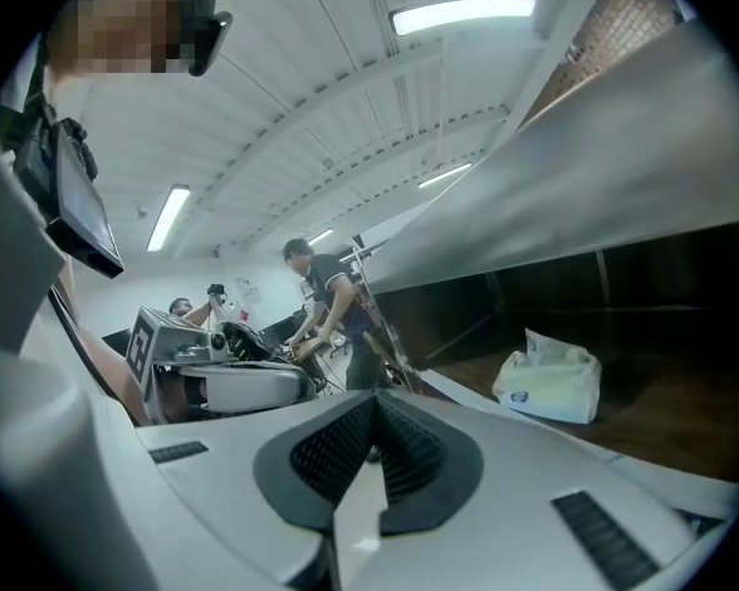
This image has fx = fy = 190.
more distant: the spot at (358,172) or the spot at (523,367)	the spot at (358,172)
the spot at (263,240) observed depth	3.35 metres
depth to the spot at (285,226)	3.32 metres
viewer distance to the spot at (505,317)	0.52 metres
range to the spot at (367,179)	2.81 metres
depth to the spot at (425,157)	2.61 metres
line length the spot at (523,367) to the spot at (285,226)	3.85 metres
